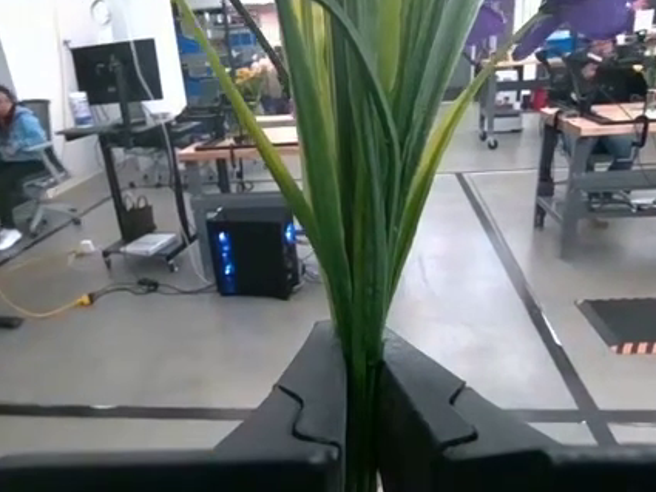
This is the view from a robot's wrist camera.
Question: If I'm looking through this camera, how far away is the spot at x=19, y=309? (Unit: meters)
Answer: 2.86

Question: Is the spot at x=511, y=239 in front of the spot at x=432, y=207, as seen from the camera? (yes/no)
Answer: Yes.

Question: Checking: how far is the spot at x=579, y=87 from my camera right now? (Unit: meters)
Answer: 3.25

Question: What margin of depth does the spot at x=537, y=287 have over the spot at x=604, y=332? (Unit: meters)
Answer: 0.45

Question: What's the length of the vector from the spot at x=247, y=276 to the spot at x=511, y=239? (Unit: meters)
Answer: 1.83

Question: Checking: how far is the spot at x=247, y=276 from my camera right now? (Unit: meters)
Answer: 2.86

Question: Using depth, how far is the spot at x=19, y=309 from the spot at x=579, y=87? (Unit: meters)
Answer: 3.72

